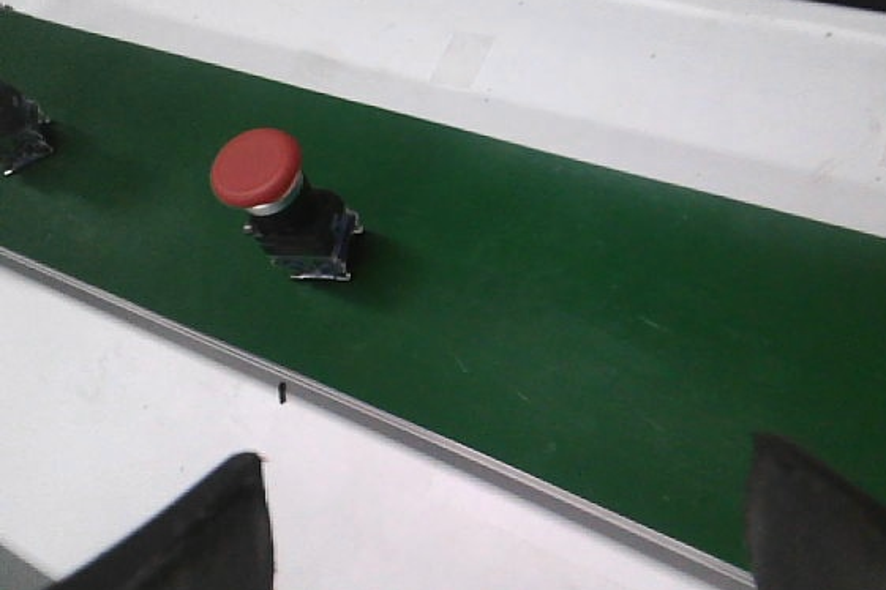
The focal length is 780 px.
lateral correction for the red cap at (255, 168): left
the red cap at (255, 168) forward offset from fingertips along the gripper's axis: 200 mm
